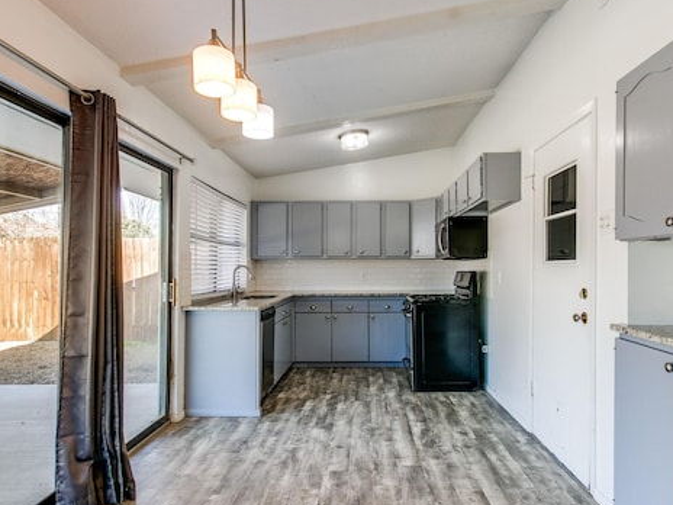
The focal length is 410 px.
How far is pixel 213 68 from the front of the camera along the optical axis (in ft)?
4.80

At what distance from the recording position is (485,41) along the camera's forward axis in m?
2.90

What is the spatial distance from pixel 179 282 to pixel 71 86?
1.68m

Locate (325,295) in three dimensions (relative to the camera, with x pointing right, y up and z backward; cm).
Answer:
(-13, -56, -528)

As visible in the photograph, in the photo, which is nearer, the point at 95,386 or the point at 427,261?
the point at 95,386

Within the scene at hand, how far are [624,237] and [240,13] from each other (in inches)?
87.0

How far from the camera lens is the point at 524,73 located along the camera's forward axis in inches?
124

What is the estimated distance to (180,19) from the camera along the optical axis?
221cm

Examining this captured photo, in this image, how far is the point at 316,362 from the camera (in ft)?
17.2

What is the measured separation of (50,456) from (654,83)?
3424 millimetres

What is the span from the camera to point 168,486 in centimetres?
238

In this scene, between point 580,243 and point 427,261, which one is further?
point 427,261

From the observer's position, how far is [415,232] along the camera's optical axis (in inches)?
216

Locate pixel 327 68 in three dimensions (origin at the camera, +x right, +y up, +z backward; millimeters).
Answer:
(-59, 1306, -2967)

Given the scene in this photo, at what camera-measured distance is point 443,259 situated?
520 centimetres

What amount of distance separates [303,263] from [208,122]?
105 inches

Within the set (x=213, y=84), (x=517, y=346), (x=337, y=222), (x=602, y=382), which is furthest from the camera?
(x=337, y=222)

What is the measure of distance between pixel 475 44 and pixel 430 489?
2950mm

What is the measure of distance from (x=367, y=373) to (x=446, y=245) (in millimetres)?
1811

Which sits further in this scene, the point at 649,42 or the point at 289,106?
the point at 289,106

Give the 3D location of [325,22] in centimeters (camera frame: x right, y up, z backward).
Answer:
(-6, 133, -241)

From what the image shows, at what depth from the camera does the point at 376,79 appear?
3242mm

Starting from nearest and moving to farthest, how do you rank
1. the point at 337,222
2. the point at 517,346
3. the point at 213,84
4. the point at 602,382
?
the point at 213,84, the point at 602,382, the point at 517,346, the point at 337,222
